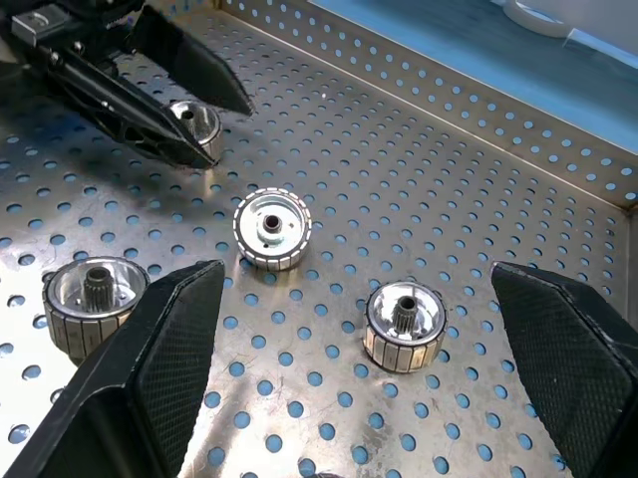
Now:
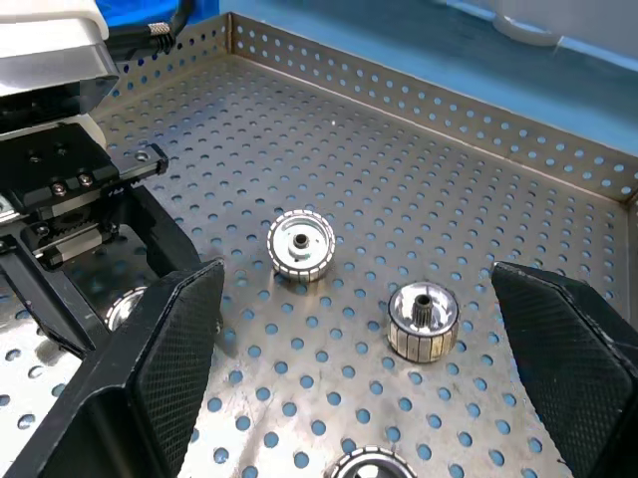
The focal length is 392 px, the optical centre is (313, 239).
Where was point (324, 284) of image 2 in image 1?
[296, 274]
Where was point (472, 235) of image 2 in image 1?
[464, 231]
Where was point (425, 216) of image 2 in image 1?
[415, 206]
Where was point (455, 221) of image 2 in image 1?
[447, 214]
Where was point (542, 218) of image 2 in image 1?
[541, 219]
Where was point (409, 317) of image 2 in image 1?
[389, 319]
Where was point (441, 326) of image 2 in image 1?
[424, 333]
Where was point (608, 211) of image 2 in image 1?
[610, 217]
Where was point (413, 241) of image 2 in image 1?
[400, 233]
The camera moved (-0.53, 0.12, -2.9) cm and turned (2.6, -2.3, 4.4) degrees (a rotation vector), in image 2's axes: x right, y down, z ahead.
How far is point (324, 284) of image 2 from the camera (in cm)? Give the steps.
Same point in image 1: (296, 274)
Lens distortion: small
Without the rotation = (296, 274) rotated by (-2.6, 2.3, -4.4) degrees = (315, 293)
Disparity in x = 315 − 324 = -9 px, too small to triangulate
Depth ≈ 23.1 cm
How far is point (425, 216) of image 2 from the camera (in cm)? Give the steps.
Same point in image 1: (415, 206)
Lens distortion: small
Without the rotation = (415, 206) rotated by (-2.6, 2.3, -4.4) degrees = (429, 215)
Disparity in x = 429 − 425 = 4 px, too small to triangulate
Depth ≈ 27.6 cm
